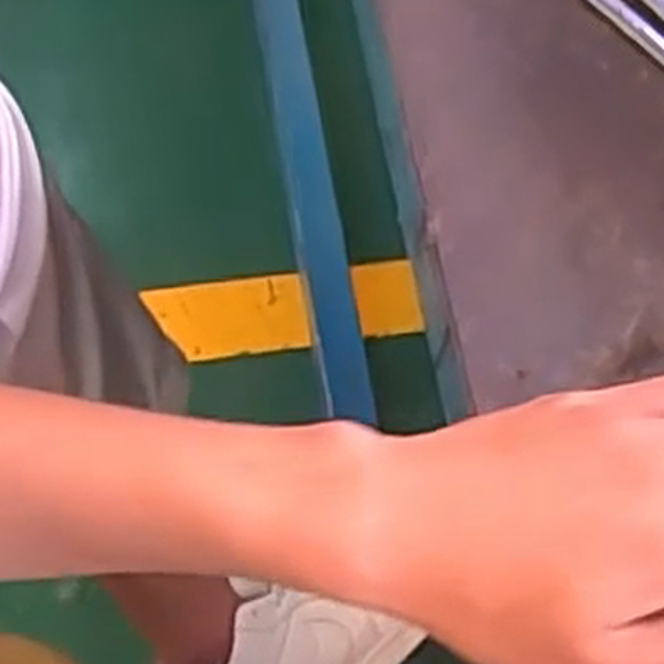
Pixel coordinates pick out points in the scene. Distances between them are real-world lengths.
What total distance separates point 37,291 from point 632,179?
36.6 cm

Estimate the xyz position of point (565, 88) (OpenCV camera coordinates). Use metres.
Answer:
(0.111, -0.116, 0.597)

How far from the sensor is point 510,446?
398mm

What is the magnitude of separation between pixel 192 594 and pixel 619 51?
1.438 feet

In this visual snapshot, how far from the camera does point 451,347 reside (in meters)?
0.529

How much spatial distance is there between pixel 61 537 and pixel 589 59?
0.352m

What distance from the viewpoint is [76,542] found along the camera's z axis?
15.85 inches

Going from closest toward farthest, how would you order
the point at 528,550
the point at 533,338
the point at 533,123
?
the point at 528,550 → the point at 533,338 → the point at 533,123

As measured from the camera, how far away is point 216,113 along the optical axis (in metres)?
1.568

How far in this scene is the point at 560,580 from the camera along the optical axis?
14.84 inches

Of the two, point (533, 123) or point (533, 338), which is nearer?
point (533, 338)

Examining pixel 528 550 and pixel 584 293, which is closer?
pixel 528 550

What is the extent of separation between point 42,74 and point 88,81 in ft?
0.198

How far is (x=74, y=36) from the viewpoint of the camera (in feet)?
5.276

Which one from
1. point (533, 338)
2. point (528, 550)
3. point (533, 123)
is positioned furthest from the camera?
point (533, 123)

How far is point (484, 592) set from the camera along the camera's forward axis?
1.250 feet

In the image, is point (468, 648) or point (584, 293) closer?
point (468, 648)

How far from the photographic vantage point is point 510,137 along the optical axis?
58.3 centimetres

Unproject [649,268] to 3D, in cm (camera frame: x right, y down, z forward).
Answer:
(13.8, -2.8, 55.1)

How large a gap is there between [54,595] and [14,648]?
1.361ft

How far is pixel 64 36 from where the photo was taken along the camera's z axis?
1.608 m

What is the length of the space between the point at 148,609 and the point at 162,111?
90.0 cm

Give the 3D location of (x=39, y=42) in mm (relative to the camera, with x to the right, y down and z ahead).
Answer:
(-385, -380, 1606)
